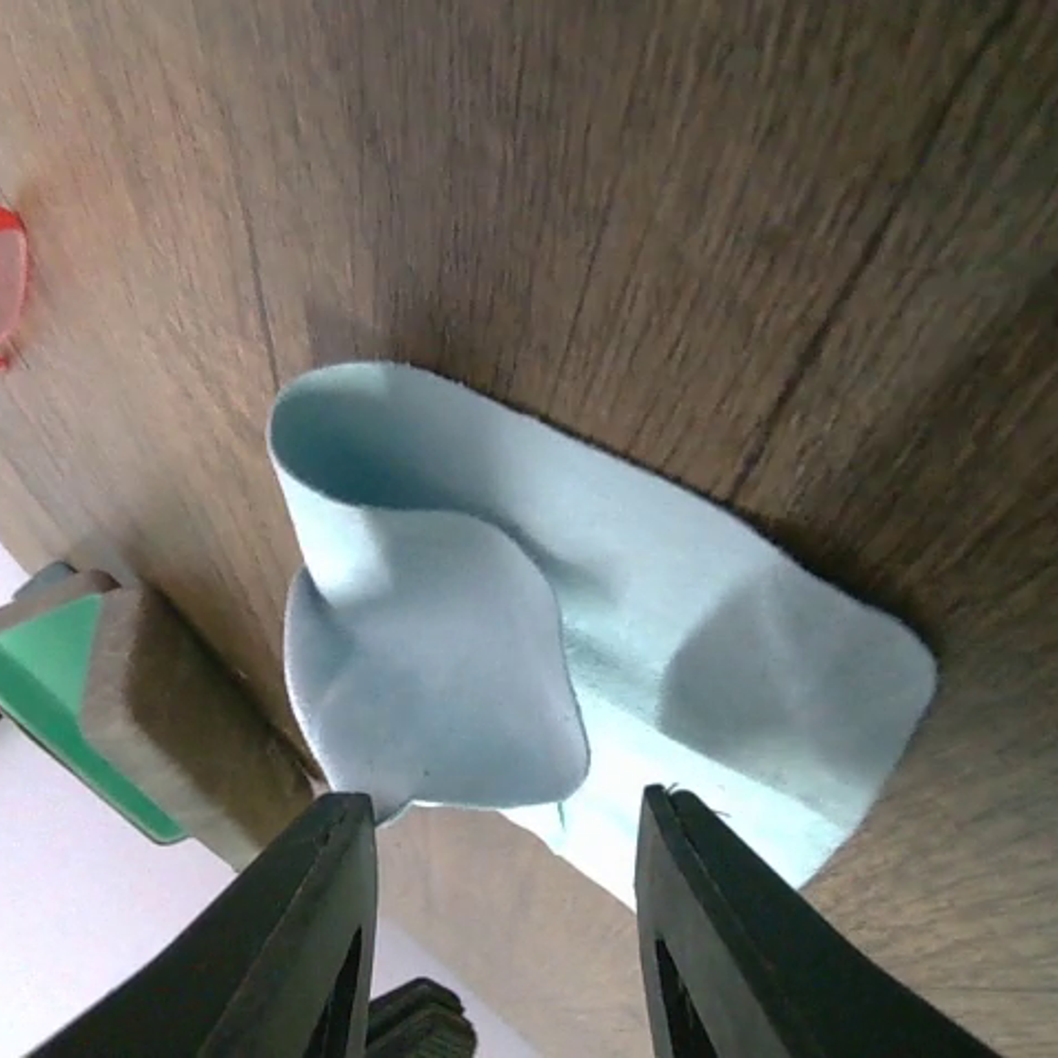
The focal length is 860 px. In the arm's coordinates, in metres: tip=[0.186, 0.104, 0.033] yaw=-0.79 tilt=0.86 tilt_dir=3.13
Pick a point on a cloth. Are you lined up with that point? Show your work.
Cloth: pixel (532, 629)
Spot straight below the gripper: (560, 772)
Gap right in the image ≈ -0.012 m
Gap up in the image ≈ 0.009 m
Image right, in the arm's axes = (cos(yaw), sin(yaw)) = (cos(-0.79), sin(-0.79)) = (0.704, -0.710)
Image up, in the arm's axes = (-sin(yaw), cos(yaw)) = (0.710, 0.704)
Move = gap right × image right + gap up × image up = -0.012 × (0.704, -0.710) + 0.009 × (0.710, 0.704) = (-0.002, 0.015) m
Target = tip + move = (0.186, 0.104) + (-0.002, 0.015) = (0.184, 0.119) m
Distance to move = √((-0.002)² + 0.015²) = 0.015 m
Lined up (within 0.02 m)? 0.015 < 0.02, so yes
